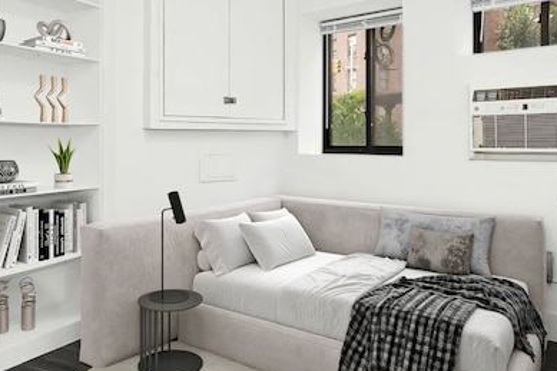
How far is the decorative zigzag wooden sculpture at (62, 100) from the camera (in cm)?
311.3
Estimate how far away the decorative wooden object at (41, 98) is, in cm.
302.0
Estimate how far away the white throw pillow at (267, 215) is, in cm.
334.8
